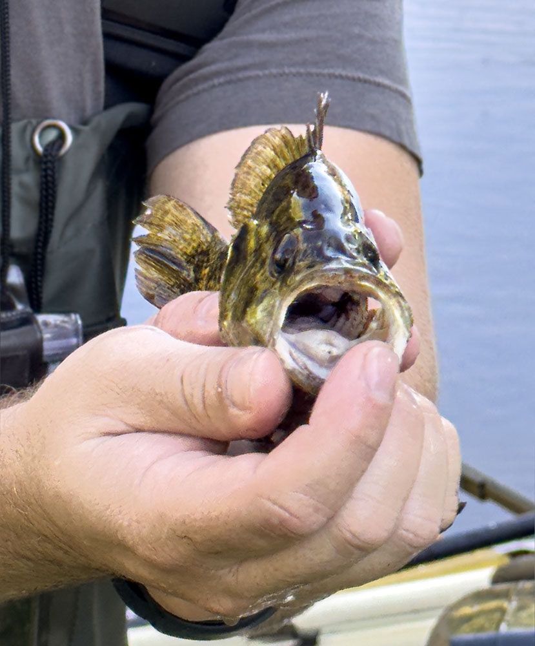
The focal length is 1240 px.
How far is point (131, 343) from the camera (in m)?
0.335
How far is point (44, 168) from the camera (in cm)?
48.8
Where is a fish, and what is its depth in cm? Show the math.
Location: (281, 258)
Opposite edges: (157, 196), (408, 338)
Size in pixels = sqrt((408 - 157)**2 + (338 - 196)**2) = 288 px
Physical size ~ 7.6 cm
Depth = focal length * physical size / size in pixels = 1240 * 7.6 / 288 = 32.7 cm
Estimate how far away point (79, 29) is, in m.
0.480
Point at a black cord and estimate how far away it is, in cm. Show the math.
Location: (44, 219)
Opposite edges: (33, 310), (54, 139)
Size in pixels = sqrt((54 - 33)**2 + (310 - 139)**2) = 172 px
Physical size ~ 6.8 cm
Depth = focal length * physical size / size in pixels = 1240 * 6.8 / 172 = 49.0 cm
